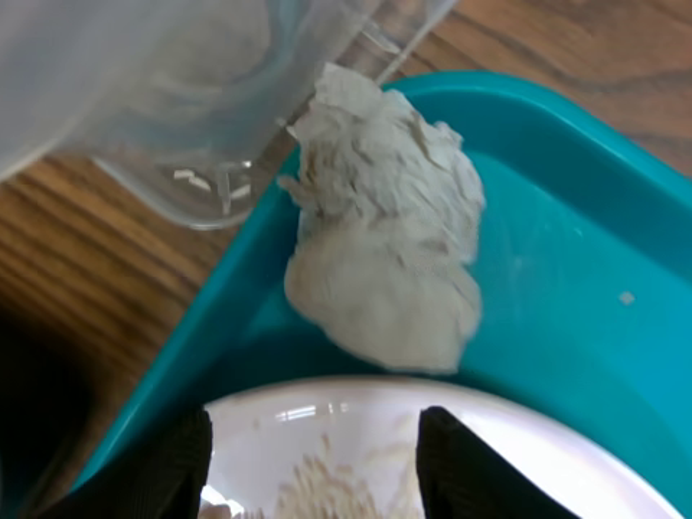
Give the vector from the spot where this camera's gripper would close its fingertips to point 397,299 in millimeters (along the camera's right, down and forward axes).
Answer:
(19, -25, 12)

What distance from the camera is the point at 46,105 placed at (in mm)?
129

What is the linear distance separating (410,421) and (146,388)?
0.068 metres

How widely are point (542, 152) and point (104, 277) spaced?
0.125 meters

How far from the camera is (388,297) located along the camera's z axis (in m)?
0.106

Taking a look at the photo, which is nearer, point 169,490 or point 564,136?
point 169,490

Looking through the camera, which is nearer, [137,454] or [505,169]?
[137,454]

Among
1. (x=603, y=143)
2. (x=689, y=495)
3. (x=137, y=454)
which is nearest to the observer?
(x=137, y=454)

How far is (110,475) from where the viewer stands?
2.41 inches

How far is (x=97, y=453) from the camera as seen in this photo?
4.66 inches

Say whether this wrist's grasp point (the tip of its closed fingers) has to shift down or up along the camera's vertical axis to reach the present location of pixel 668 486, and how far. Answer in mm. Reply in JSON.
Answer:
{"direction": "down", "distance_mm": 27}

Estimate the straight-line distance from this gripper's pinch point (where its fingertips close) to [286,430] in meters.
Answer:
0.036

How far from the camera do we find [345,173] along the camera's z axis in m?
0.107

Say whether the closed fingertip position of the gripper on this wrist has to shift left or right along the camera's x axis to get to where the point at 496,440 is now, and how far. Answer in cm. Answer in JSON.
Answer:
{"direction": "right", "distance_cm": 4.2}

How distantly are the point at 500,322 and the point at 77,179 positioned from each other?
127 millimetres

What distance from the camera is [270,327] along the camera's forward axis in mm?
130

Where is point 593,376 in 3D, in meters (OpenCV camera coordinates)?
(0.066, 0.032, 0.129)

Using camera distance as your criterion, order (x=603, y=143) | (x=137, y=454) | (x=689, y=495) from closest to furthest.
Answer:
(x=137, y=454)
(x=603, y=143)
(x=689, y=495)

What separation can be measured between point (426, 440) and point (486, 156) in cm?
7.3

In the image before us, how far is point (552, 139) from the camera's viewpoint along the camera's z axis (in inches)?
4.49

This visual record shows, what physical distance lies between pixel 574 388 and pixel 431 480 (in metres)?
0.063

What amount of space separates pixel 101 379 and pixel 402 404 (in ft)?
0.294

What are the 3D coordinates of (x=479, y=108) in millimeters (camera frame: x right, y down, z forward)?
(32, -36, 114)

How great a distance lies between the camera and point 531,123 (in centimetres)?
11.4

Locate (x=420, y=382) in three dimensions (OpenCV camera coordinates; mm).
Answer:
(17, 29, 110)

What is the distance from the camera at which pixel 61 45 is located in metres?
0.125

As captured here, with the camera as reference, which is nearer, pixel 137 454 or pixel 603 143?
pixel 137 454
